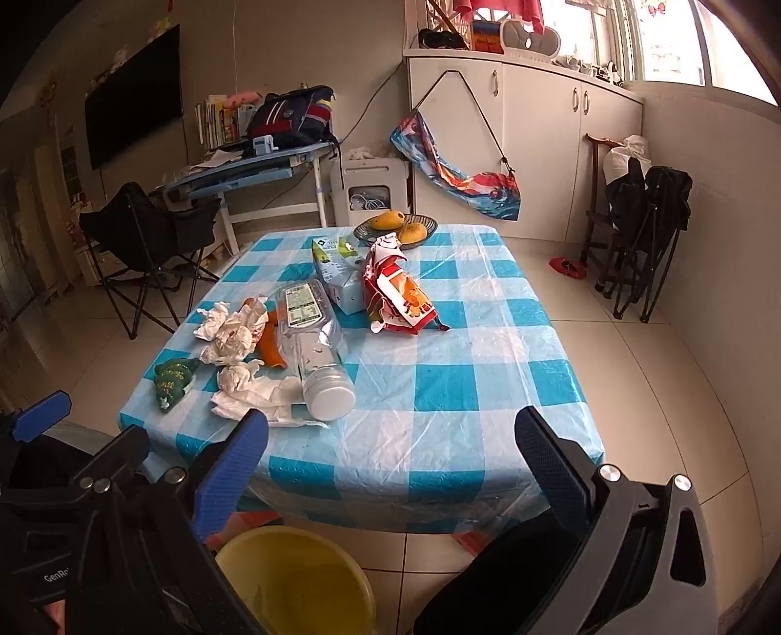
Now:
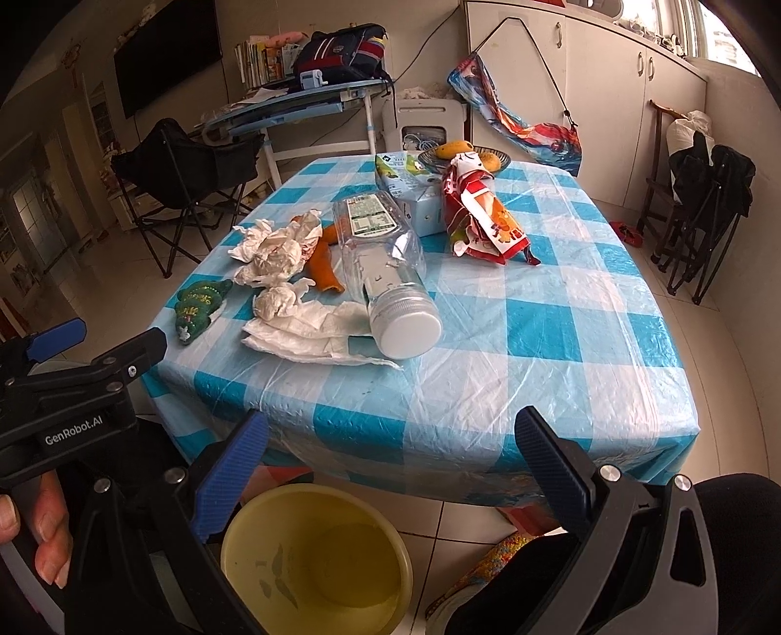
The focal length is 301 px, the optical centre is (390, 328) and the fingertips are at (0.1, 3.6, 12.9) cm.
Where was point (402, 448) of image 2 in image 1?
[335, 485]
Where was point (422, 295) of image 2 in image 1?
[339, 374]
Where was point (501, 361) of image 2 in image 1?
[407, 416]
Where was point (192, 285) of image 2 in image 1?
[167, 362]
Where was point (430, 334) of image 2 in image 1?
[346, 402]
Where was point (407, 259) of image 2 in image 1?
[331, 342]
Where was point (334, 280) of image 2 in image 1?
[279, 358]
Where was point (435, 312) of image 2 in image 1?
[349, 386]
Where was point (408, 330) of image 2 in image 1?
[329, 400]
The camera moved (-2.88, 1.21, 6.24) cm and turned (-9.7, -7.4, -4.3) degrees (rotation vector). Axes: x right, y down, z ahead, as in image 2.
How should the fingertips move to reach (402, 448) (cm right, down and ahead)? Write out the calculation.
Match in image 1: (335, 485)
Lens distortion: too large to triangulate
Estimated depth ≈ 16.2 cm
Right of the camera ≈ 0.7 cm
Down from the camera ≈ 6.8 cm
From the fingertips = (right, down, depth) - fingertips = (0.7, 6.8, 16.2) - (0.1, 3.6, 12.9) = (0.6, 3.2, 3.3) cm
Between the fingers? no
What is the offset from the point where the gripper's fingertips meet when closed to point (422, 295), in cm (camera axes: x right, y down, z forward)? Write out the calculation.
Match in image 1: (339, 374)
Lens distortion: small
Corrected for the turn = (339, 374) rotated by (9.7, 7.4, 4.3) degrees = (377, 320)
Parallax in x = 377 - 422 = -45 px
Pixels from centre = 377 - 390 = -13 px
Depth = (focal length * move right - pixels from centre * move ahead) / parallax = (301 * (-2.88) - (-13) * 6.24) / (-45) = (-866.88 - (-81.12)) / (-45) = -785.76 / (-45) = 17.5 cm
Right of the camera = (x - centre x) * depth / focal length = (422 - 390) * 17.5 / 301 = 1.9 cm
Down from the camera = (y - centre y) * depth / focal length = (295 - 328) * 17.5 / 301 = -1.9 cm
From the fingertips = (right, down, depth) - fingertips = (1.9, -1.9, 17.5) - (0.1, 3.6, 12.9) = (1.8, -5.5, 4.6) cm
Between the fingers? no
